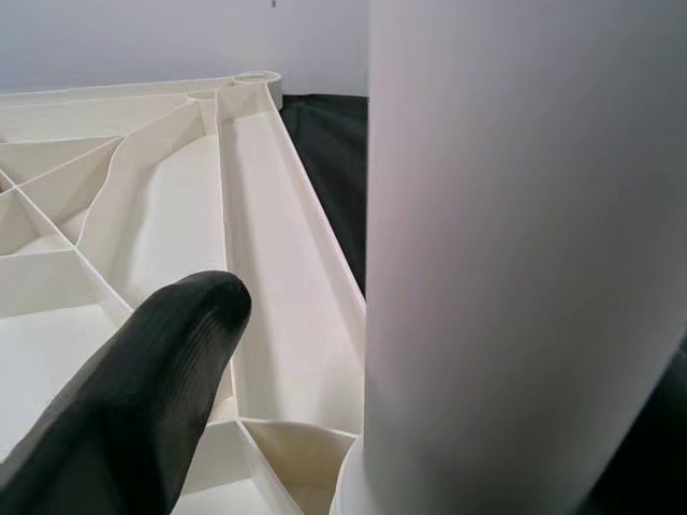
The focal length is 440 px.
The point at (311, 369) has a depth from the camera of 170 mm.
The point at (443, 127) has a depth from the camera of 42 mm.
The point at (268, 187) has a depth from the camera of 295 mm.
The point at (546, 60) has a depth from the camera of 37 mm.
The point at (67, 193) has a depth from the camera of 261 mm.
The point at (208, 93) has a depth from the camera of 406 mm.
